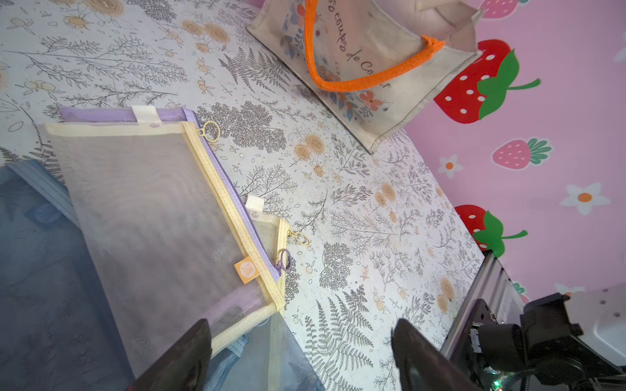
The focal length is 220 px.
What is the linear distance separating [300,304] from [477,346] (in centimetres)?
31.6

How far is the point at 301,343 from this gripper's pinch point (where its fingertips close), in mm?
159

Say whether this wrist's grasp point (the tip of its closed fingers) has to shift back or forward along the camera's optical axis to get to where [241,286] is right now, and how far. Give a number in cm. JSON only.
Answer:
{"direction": "forward", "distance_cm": 12.4}

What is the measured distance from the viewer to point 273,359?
8.15 inches

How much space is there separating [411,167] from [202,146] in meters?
0.468

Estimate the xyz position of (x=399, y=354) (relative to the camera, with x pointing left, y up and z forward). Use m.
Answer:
(-0.037, -0.056, 0.086)

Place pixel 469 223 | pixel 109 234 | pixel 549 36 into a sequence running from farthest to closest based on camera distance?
pixel 469 223 > pixel 549 36 > pixel 109 234

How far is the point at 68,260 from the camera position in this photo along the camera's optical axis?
16.6cm

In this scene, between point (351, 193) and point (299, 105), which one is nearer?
point (351, 193)

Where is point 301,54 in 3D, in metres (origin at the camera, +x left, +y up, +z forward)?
(0.008, 0.256, 0.402)

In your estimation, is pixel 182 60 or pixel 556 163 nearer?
pixel 182 60

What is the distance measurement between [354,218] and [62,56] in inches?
15.40

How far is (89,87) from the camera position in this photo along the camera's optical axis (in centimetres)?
22.8

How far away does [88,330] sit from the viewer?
0.512ft

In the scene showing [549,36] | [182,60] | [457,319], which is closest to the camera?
[182,60]

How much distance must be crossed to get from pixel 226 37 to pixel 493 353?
0.638m

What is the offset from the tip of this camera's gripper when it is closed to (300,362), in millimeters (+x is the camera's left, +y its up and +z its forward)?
(5, -99, 124)

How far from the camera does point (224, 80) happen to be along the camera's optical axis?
0.331 metres

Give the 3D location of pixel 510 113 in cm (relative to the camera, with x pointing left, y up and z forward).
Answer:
(-45.3, 18.5, 48.4)

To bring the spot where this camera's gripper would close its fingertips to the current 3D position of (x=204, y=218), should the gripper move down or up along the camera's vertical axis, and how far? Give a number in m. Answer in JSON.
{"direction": "up", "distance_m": 0.035}

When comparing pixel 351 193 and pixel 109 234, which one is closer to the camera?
pixel 109 234

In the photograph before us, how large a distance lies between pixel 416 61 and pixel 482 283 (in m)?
0.454

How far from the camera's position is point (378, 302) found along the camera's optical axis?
304mm

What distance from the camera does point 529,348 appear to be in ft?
0.971

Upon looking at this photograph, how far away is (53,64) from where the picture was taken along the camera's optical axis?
0.220m

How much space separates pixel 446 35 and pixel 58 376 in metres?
0.564

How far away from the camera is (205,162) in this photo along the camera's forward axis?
258 millimetres
